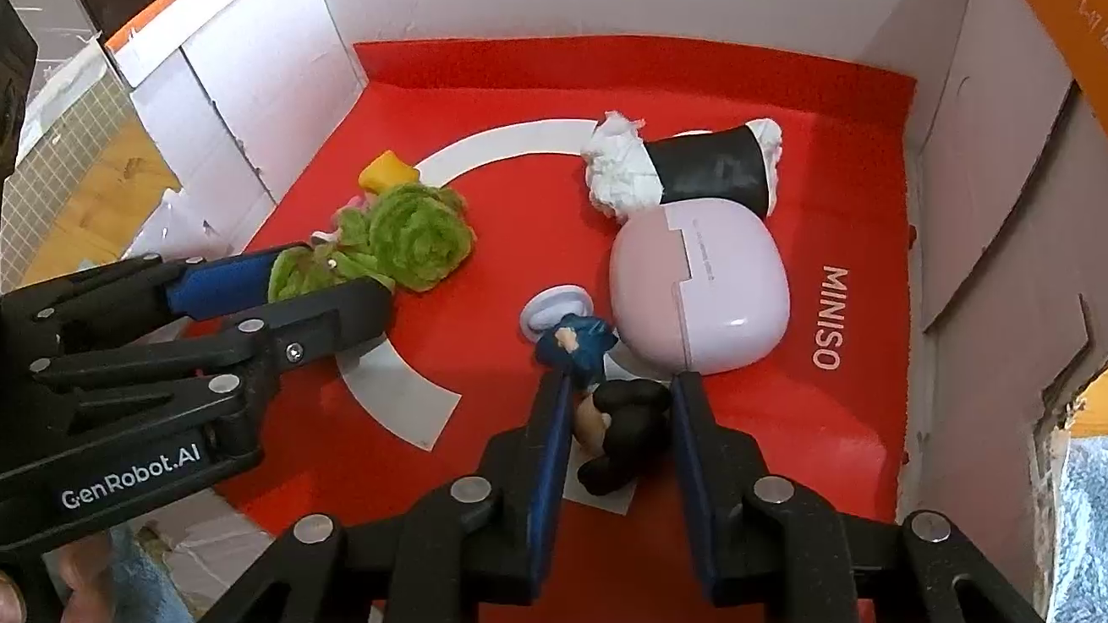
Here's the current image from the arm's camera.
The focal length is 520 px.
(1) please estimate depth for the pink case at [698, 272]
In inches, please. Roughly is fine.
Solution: 5
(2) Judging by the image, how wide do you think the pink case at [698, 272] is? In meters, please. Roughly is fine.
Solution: 0.04
